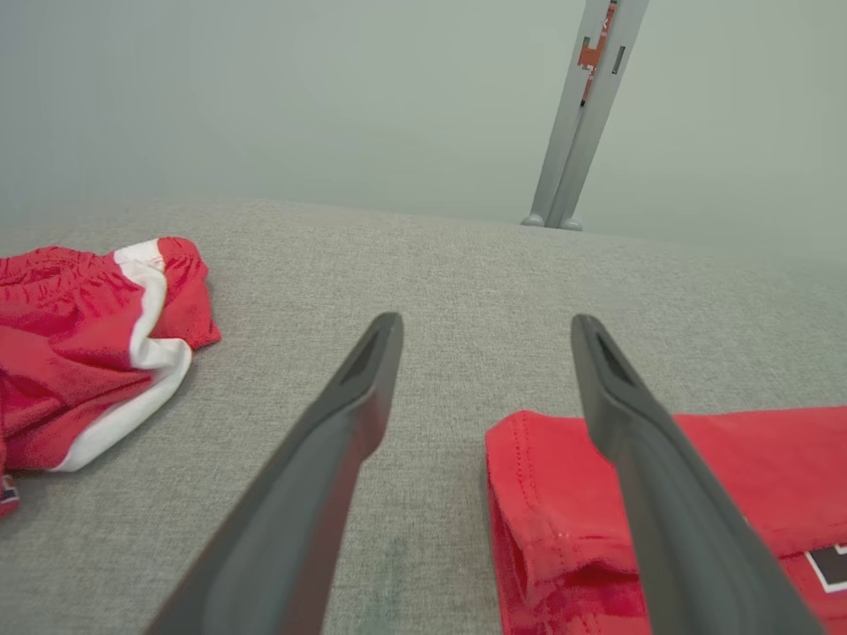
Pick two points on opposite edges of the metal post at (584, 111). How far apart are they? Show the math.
Physical span ≈ 7.6 cm
Edge pixels: (559, 104), (607, 118)
Span in the image = √((607 - 559)² + (118 - 104)²) = 50 px
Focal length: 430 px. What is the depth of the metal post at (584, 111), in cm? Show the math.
Depth = focal length · physical span / span in the image = 430 · 7.6 / 50 = 65.4 cm
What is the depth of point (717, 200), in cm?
72.9
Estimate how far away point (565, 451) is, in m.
0.171
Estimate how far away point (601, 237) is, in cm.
41.4
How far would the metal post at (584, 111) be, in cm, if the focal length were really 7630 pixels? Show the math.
Depth = focal length · physical span / span in the image = 7630 · 7.6 / 50 = 1159.8 cm
